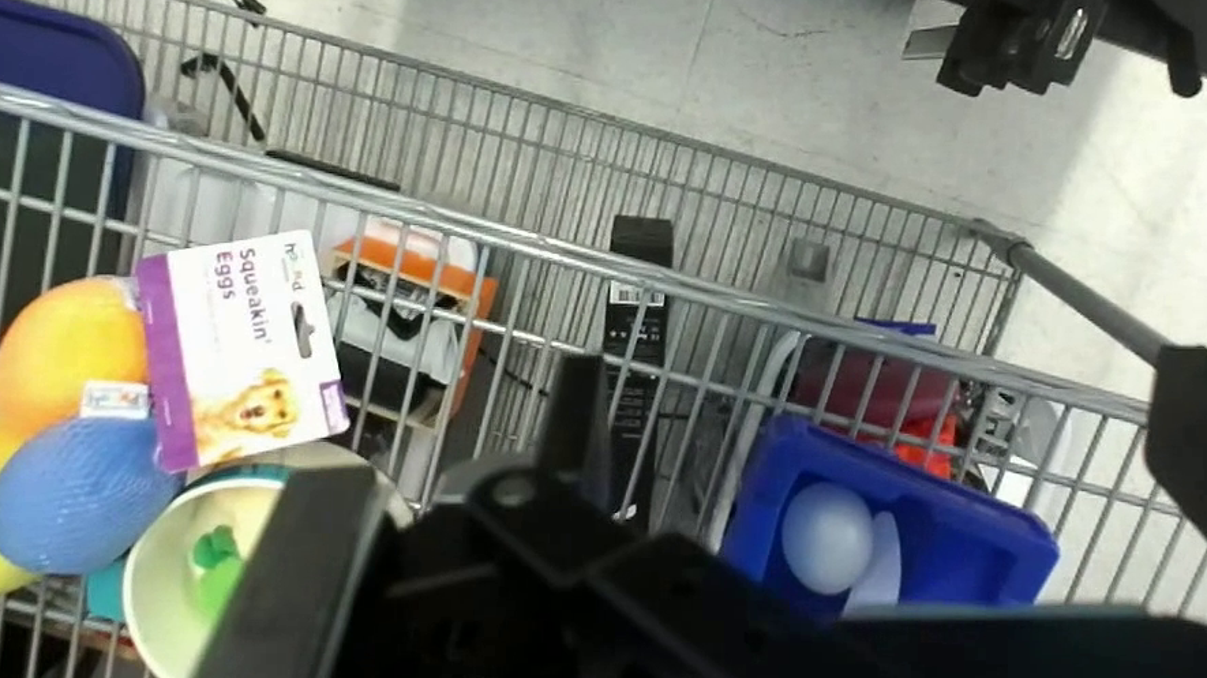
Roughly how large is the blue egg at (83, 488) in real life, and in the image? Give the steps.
Physical size ≈ 7.8 cm
Edge pixels: (11, 561), (151, 421)
Apparent size = √((151 - 11)² + (561 - 421)²) = 198 px
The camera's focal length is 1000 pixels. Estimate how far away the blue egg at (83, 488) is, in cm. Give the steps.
Distance from the camera = focal length × physical size / apparent size = 1000 × 7.8 / 198 = 39.4 cm
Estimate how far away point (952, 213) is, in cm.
124.4
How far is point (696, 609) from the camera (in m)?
0.09
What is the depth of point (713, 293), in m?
0.50
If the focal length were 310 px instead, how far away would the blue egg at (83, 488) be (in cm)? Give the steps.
Distance from the camera = focal length × physical size / apparent size = 310 × 7.8 / 198 = 12.2 cm
